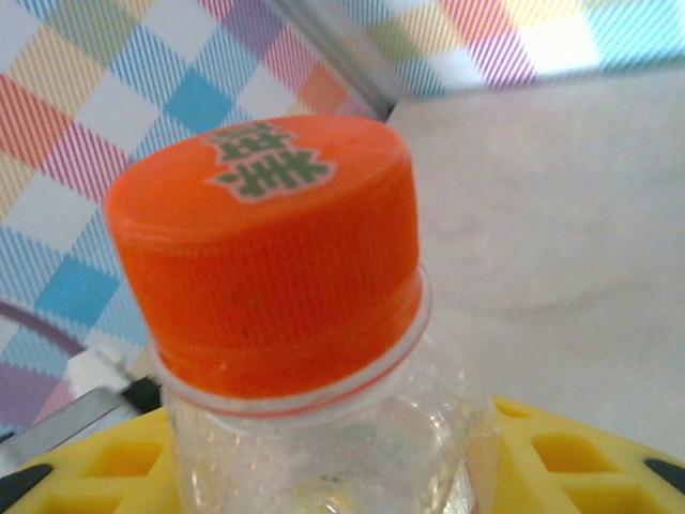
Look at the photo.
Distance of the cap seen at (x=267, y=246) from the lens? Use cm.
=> 4.7
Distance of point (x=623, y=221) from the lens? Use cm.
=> 43.3
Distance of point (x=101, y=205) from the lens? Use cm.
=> 62.5
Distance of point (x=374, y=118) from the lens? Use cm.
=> 89.9
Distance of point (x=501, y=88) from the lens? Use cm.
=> 65.7
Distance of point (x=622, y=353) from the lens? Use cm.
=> 37.8
